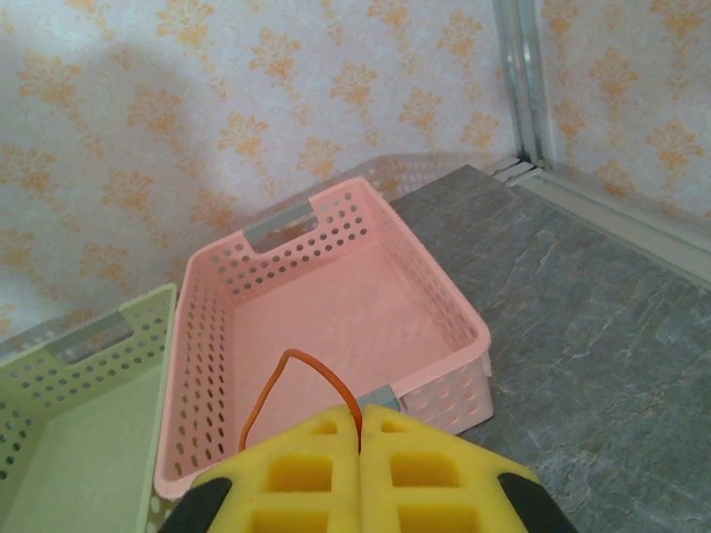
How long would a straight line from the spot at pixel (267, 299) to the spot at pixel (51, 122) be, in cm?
around 28.1 cm
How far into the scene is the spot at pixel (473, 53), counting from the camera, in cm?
around 53.5 cm
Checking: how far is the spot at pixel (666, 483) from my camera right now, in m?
around 0.231 m
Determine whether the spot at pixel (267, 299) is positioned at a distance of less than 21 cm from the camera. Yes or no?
no
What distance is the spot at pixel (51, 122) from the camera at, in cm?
around 43.3 cm
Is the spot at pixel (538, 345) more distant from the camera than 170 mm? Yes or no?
yes
